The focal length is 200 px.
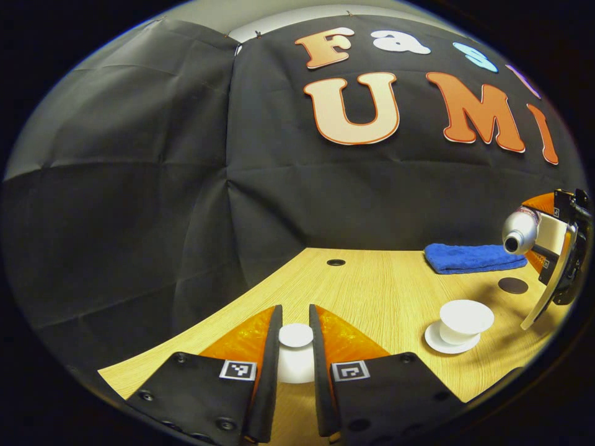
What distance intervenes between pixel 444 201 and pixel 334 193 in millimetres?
376

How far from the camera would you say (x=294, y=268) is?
55.3cm

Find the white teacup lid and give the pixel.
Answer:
(295, 337)

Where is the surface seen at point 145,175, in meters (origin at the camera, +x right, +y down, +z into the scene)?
(-0.377, -0.137, 0.374)

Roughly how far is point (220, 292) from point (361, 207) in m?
0.600

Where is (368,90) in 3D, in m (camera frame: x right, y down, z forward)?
(0.241, -0.505, 0.492)

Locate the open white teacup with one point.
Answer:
[465,316]

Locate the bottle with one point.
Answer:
(517, 231)

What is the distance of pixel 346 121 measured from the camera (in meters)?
0.561

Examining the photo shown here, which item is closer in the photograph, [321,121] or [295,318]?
[295,318]

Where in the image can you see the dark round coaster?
(512, 284)

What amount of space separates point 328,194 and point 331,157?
14.2cm

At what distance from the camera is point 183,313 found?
0.464 m

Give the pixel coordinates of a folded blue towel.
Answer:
(475, 256)

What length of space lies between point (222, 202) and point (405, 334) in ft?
2.245

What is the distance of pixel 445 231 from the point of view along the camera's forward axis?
53.2cm

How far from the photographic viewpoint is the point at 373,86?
18.67 inches

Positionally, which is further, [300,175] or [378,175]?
[300,175]

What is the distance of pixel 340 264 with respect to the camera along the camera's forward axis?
0.562 m

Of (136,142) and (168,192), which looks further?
(168,192)

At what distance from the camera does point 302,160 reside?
2.129 ft

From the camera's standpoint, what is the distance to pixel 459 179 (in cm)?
45.8
